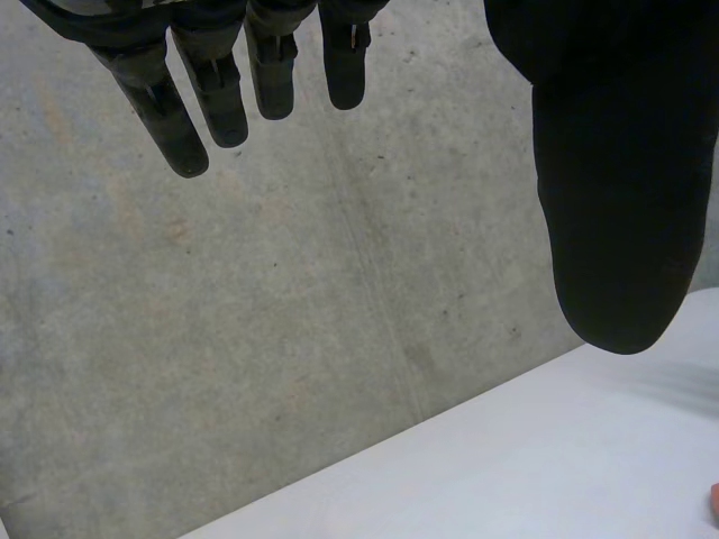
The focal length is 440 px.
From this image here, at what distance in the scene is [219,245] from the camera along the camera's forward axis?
0.636 metres

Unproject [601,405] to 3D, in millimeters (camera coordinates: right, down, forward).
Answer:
(320, 177, 582)

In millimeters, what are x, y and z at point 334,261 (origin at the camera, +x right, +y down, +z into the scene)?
(-41, -19, 681)

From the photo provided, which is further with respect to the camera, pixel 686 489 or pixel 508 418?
pixel 508 418

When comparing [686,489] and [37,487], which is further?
[37,487]

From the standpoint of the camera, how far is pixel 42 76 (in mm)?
575

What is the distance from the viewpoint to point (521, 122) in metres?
0.773

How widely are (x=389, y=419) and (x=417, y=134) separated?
464mm

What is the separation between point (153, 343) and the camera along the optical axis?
0.613m

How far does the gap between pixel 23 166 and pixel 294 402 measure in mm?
487

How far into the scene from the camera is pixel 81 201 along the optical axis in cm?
58.9

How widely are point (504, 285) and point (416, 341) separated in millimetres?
188

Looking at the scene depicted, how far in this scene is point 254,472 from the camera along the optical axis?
64.7 cm

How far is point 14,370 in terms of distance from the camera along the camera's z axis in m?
0.568

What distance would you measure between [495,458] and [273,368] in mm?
330

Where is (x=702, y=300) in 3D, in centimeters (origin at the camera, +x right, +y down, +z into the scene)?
(63.9, 5.1, 81.6)

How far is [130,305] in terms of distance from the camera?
1.986 feet

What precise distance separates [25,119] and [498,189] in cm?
70.3

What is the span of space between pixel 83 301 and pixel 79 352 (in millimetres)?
68

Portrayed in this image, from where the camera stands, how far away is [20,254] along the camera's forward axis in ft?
1.869
